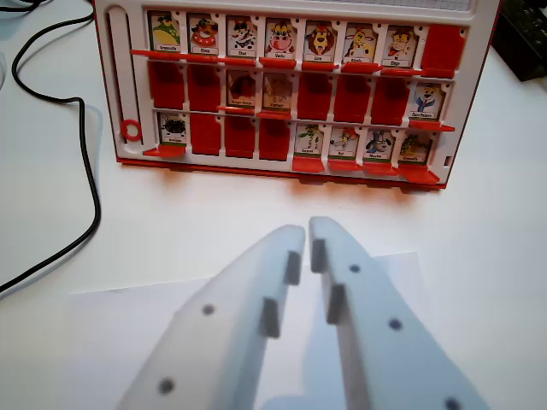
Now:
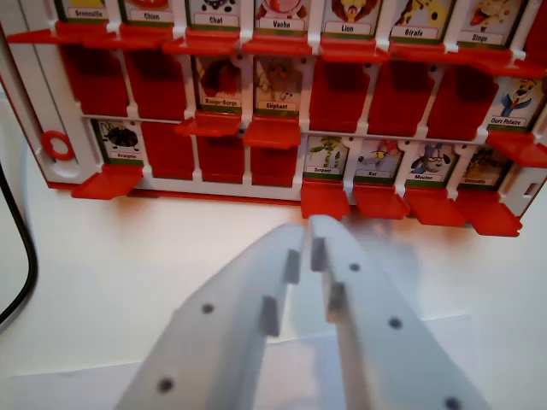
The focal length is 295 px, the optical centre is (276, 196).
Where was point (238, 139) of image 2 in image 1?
[251, 126]
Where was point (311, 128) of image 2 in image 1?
[298, 117]
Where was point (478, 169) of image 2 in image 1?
[410, 149]
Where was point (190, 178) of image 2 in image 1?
[217, 154]
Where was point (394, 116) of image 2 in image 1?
[349, 109]
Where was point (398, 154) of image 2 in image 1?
[356, 138]
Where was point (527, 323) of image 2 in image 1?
[460, 261]
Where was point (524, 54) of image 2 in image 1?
[421, 70]
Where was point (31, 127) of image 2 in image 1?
[116, 116]
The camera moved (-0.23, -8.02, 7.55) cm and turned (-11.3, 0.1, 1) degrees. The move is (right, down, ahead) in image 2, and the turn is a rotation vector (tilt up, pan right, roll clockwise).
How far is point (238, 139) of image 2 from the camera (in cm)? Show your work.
Same point in image 1: (251, 126)
Lens distortion: small
Corrected for the turn = (251, 126) rotated by (11.3, -0.1, -1) degrees = (247, 61)
Disparity in y = 61 - 139 = -78 px
Pixels from centre = 61 - 196 = -135 px
Depth = (focal length * move down - pixels from centre * move ahead) / disparity = (295 * (-8.02) - (-135) * 7.55) / (-78) = (-2365.9 - (-1019.25)) / (-78) = -1346.65 / (-78) = 17.3 cm
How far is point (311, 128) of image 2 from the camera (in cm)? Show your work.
Same point in image 1: (298, 117)
Lens distortion: small
Corrected for the turn = (298, 117) rotated by (11.3, -0.1, -1) degrees = (297, 50)
Disparity in y = 50 - 128 = -78 px
Pixels from centre = 50 - 196 = -146 px
Depth = (focal length * move down - pixels from centre * move ahead) / disparity = (295 * (-8.02) - (-146) * 7.55) / (-78) = (-2365.9 - (-1102.3)) / (-78) = -1263.6 / (-78) = 16.2 cm
